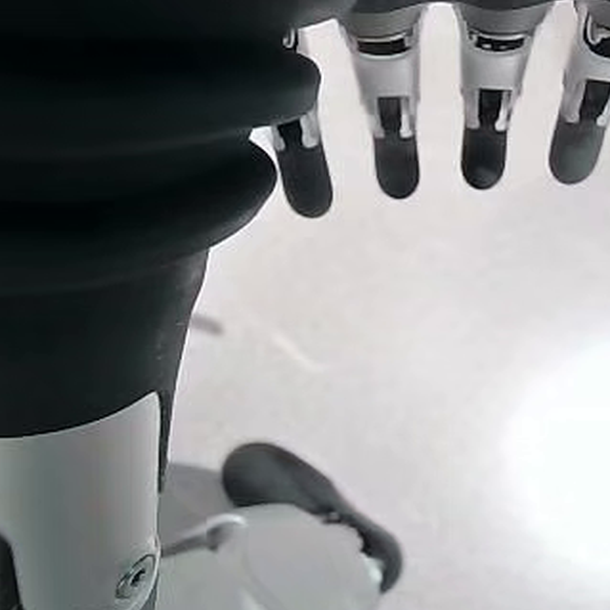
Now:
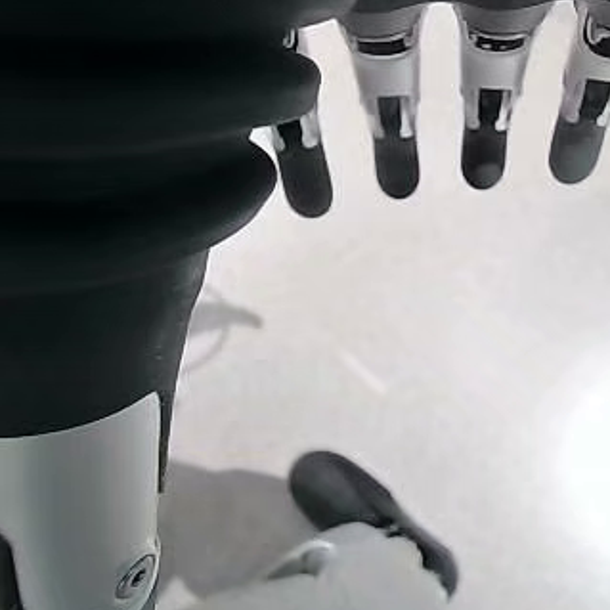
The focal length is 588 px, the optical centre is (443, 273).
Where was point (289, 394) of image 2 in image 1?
[225, 384]
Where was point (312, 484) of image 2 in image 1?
[247, 475]
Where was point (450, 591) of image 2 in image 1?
[390, 577]
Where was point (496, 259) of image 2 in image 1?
[439, 243]
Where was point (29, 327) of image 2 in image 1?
on the gripper
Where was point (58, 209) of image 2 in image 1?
on the gripper
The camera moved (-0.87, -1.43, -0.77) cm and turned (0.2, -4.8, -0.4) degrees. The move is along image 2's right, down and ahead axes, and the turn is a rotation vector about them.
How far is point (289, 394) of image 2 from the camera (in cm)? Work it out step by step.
Match in image 1: (225, 384)
Lens distortion: small
Corrected for the turn = (225, 384) rotated by (-0.2, 4.8, 0.4) degrees = (279, 382)
Shift in y = 382 - 394 = -12 px
Pixels from centre = 382 - 273 = 109 px
Depth = (focal length × move down - pixels from centre × move ahead) / shift = (588 × (-1.43) - 109 × (-0.77)) / (-12) = (-840.84 - (-83.93)) / (-12) = -756.91 / (-12) = 63.1 cm
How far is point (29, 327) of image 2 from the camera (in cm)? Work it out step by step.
Match in image 1: it moves with the camera, so can't triangulate
Estimated depth ≈ 5.2 cm
